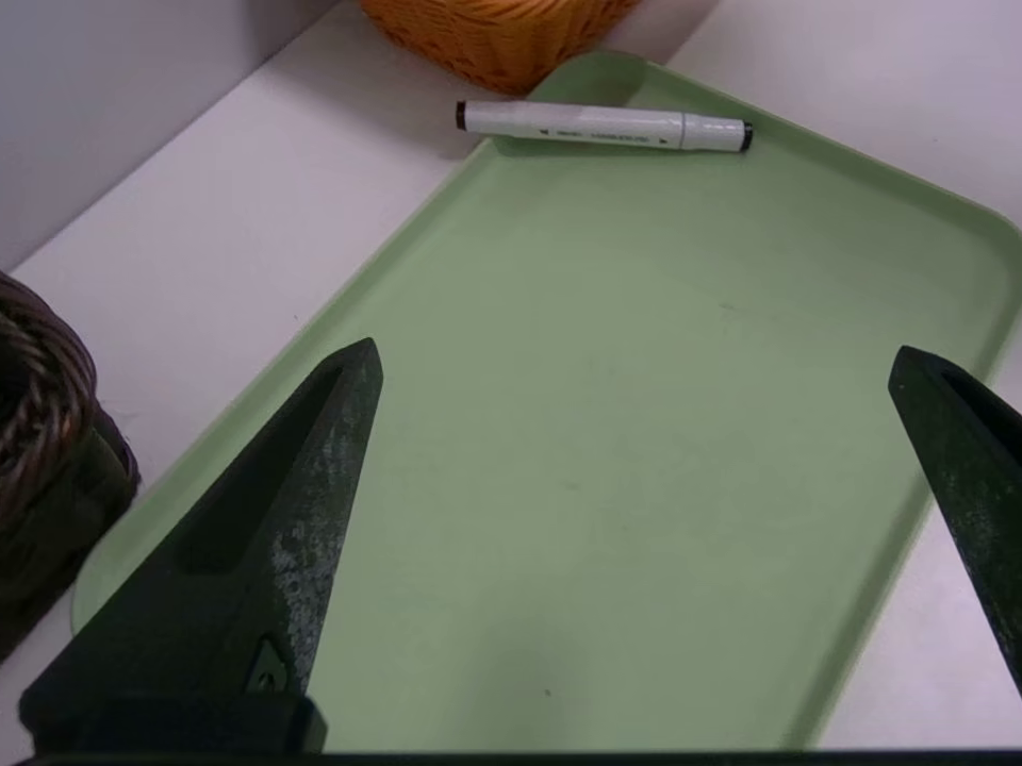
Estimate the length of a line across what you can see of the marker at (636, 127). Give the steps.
Physical size ≈ 15.0 cm
Endpoints: (457, 115), (752, 136)
Size in the image = sqrt((752 - 457)^2 + (136 - 115)^2) = 296 px
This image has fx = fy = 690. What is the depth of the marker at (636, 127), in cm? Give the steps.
Depth = focal length * physical size / size in the image = 690 * 15.0 / 296 = 35.0 cm
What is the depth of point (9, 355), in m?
0.229
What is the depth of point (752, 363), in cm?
30.7
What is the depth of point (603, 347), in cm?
31.4
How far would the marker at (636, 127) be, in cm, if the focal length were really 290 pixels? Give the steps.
Depth = focal length * physical size / size in the image = 290 * 15.0 / 296 = 14.7 cm
